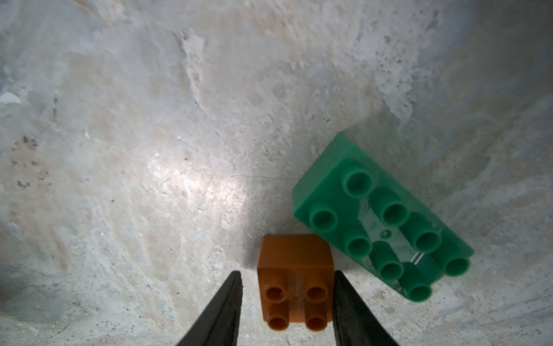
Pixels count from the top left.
Which of pixel (395, 292) and the orange-brown square brick located at (296, 257) is the camera farther from?
=> Pixel (395, 292).
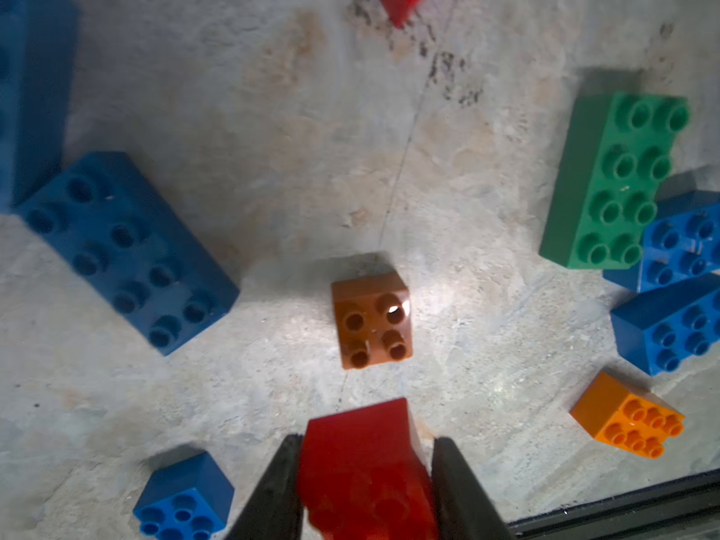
Which of the red brick located at (360, 466) and the small brown brick located at (371, 320) is the camera farther from?
=> The small brown brick.
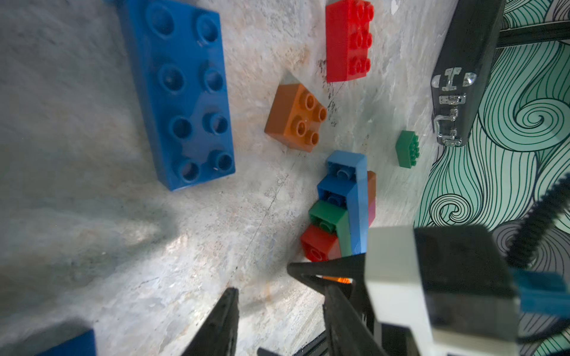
Which of pixel (506, 19) and pixel (100, 157) is the camera farther from?
=> Pixel (506, 19).
